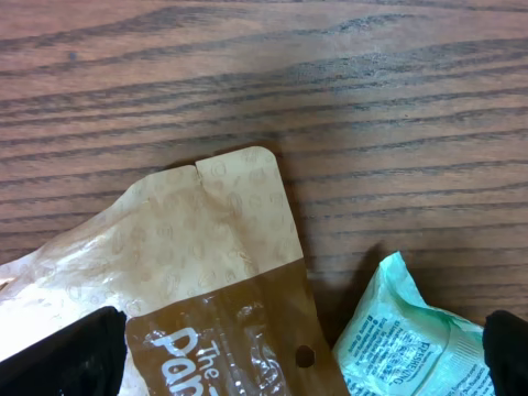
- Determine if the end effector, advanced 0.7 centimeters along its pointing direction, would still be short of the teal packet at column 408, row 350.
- yes
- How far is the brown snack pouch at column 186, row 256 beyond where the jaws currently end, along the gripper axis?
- ~1.0 inches
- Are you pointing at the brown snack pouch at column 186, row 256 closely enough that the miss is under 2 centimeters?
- no
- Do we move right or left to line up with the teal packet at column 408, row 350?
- right
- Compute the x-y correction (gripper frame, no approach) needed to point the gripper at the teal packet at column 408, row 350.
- right by 1.3 inches / down by 1.1 inches
